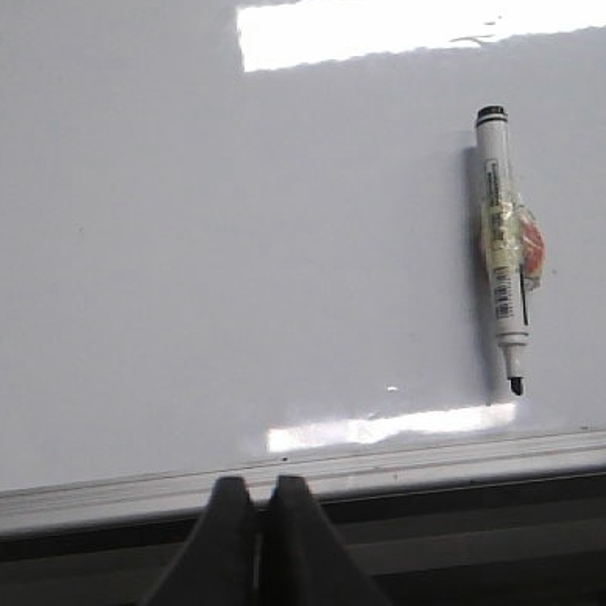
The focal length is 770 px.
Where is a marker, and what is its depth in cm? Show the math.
Pixel: (502, 239)
Edges: (495, 106), (511, 390)
Size in the image = sqrt((511 - 495)^2 + (390 - 106)^2) = 284 px
True size: about 13.4 cm
Distance from the camera = focal length * true size / size in the image = 770 * 13.4 / 284 = 36.3 cm
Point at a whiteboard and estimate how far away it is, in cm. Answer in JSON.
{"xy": [83, 242], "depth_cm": 36.2}
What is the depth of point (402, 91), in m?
0.39
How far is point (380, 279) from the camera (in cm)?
36.4
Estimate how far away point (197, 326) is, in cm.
35.5
